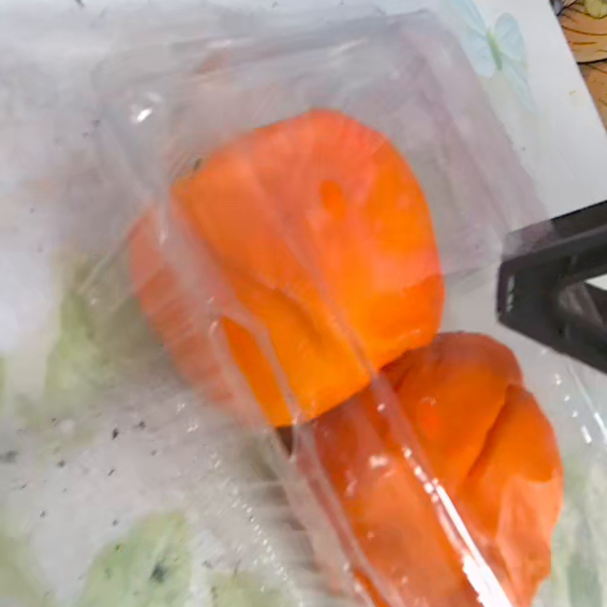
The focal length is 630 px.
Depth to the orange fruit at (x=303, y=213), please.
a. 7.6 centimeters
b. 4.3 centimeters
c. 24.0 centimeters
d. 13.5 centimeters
d.
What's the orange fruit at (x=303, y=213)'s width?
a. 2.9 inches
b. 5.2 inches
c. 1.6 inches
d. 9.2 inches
a.
